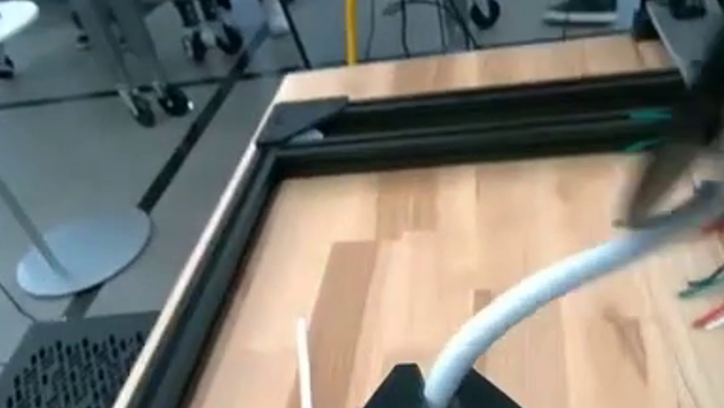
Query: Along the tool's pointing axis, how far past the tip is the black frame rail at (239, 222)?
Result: Around 27.3 centimeters forward.
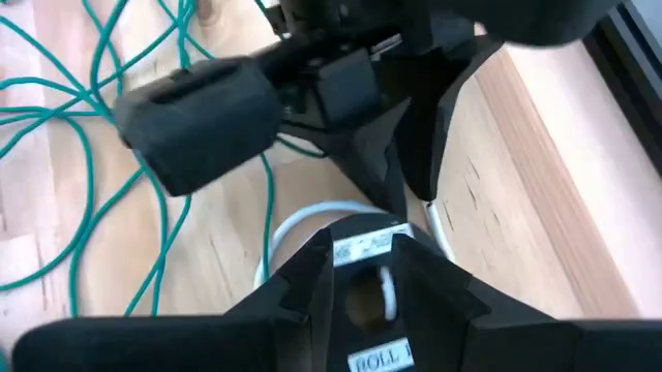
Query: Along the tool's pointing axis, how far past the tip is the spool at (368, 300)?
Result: Around 1.1 centimeters forward.
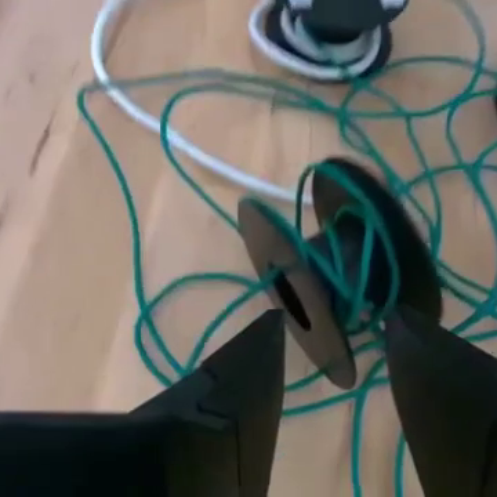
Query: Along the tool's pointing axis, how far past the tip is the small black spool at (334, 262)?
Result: Around 2.7 centimeters forward.
